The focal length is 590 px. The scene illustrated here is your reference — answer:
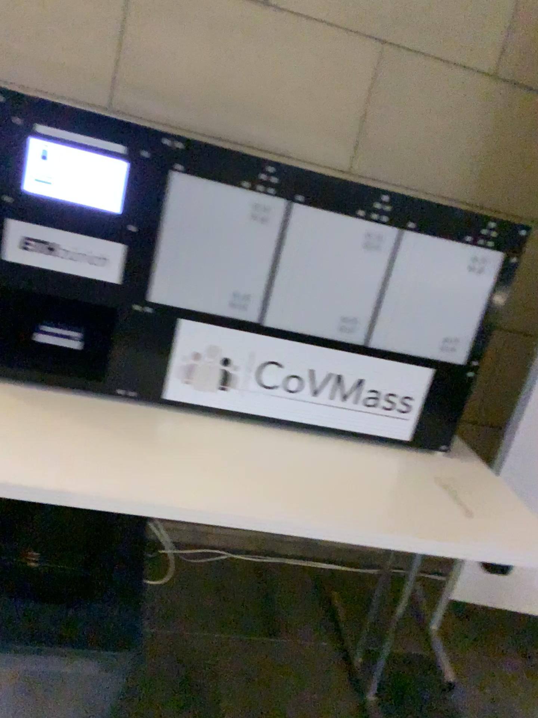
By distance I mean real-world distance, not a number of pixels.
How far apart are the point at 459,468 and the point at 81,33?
1.55 m

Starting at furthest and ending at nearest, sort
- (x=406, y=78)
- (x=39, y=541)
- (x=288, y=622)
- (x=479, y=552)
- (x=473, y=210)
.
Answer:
(x=473, y=210) → (x=406, y=78) → (x=288, y=622) → (x=39, y=541) → (x=479, y=552)

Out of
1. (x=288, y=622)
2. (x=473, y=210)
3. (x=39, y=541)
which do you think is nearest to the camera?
(x=39, y=541)

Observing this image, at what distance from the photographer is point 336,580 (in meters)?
1.96

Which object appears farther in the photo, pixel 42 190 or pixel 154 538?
pixel 154 538

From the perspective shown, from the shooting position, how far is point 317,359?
120 cm

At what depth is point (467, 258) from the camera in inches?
47.0

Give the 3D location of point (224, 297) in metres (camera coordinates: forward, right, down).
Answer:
(1.14, -0.08, -0.10)

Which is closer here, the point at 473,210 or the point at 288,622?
the point at 288,622

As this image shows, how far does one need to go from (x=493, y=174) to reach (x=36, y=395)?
64.3 inches

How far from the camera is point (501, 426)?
210cm

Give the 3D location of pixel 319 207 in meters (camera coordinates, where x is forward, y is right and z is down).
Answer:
(1.11, 0.10, -0.27)

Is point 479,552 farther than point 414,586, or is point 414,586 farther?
point 414,586

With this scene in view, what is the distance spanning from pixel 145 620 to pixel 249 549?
83 centimetres

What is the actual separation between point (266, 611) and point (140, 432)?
3.10 ft

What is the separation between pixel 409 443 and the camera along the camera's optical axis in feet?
4.36

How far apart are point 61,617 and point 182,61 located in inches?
59.0

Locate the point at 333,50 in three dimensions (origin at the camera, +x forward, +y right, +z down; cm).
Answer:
(180, 20, -91)

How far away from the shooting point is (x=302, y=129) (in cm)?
187

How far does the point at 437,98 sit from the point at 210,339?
1.26m

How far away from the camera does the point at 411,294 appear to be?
47.0 inches

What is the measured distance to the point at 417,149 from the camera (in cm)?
193

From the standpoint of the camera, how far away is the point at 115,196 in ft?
3.44
